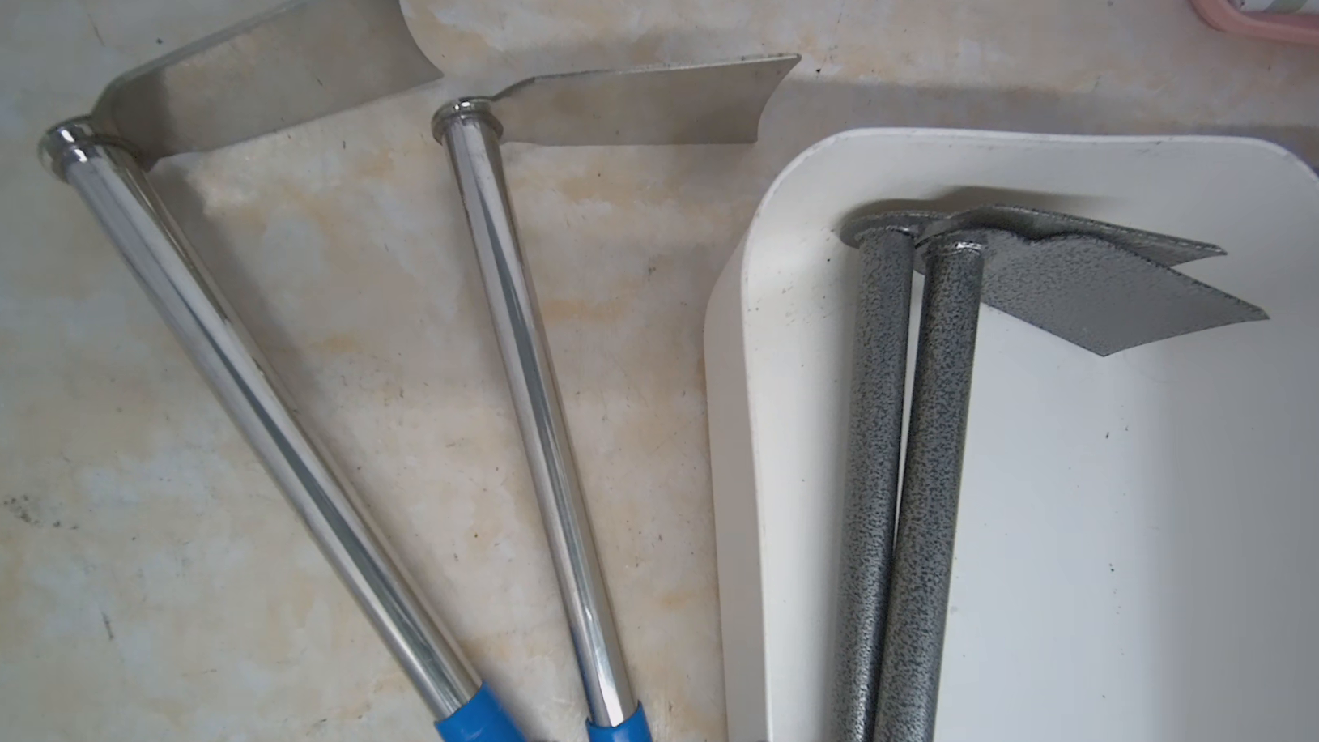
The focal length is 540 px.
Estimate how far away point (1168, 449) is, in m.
0.285
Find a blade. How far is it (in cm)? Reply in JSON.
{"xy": [327, 53], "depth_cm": 19.7}
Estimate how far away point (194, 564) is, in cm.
21.9
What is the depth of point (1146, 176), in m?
0.207
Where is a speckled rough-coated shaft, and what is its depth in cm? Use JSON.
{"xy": [953, 286], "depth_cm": 22.6}
